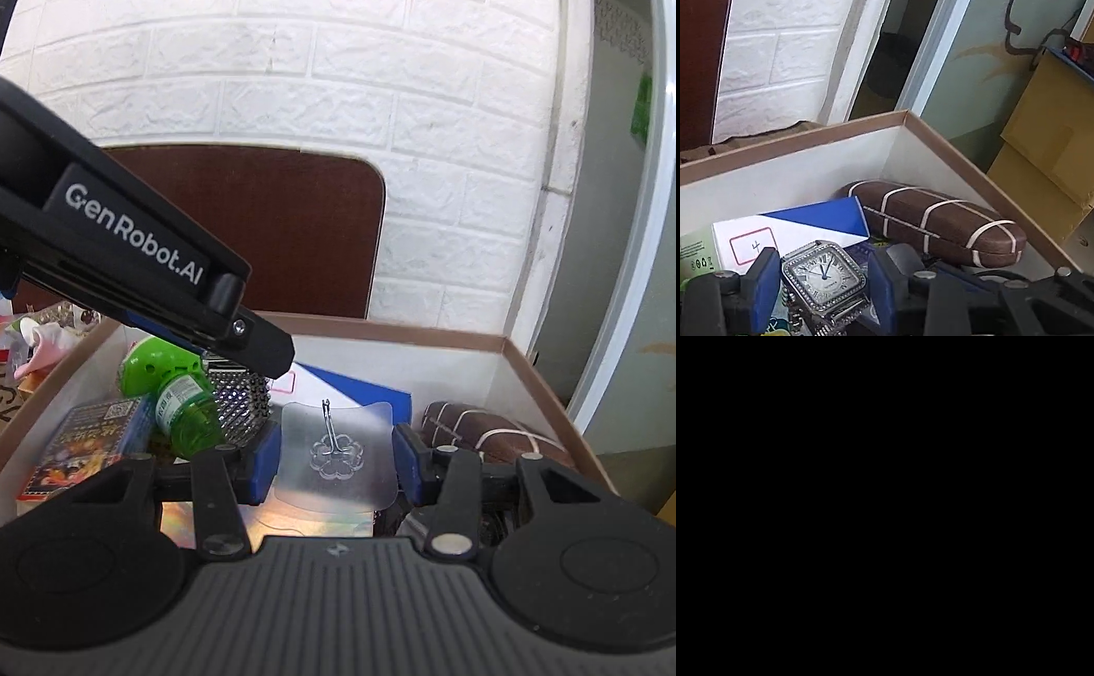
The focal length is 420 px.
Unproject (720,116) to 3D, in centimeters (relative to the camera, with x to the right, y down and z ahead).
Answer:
(-19.5, -6.1, 46.3)

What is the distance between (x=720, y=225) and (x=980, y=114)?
888 mm

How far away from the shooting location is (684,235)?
213 mm

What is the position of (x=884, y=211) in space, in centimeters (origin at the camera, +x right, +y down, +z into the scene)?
(-0.2, 3.1, 29.6)

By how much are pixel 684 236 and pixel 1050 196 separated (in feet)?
3.379

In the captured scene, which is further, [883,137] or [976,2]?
[976,2]

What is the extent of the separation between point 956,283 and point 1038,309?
0.022 meters

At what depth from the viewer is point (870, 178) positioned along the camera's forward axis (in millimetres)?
361

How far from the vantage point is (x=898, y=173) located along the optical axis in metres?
0.360

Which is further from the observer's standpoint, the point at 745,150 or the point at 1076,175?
the point at 1076,175

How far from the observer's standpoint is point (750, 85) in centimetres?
46.7

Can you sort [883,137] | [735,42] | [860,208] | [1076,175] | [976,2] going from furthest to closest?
[1076,175]
[976,2]
[735,42]
[883,137]
[860,208]

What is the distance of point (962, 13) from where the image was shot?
62.2cm

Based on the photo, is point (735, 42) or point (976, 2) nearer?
point (735, 42)

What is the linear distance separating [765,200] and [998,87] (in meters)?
0.830

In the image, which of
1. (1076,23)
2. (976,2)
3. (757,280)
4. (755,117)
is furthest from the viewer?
(1076,23)

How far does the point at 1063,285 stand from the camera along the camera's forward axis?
183 millimetres

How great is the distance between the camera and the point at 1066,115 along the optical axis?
3.155ft

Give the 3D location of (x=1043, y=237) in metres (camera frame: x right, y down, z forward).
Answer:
(0.114, 0.049, 0.283)

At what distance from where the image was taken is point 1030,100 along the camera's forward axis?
102.3 centimetres

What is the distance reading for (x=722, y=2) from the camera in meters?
0.314

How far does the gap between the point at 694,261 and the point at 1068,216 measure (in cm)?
104.4

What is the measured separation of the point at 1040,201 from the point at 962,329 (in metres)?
1.111
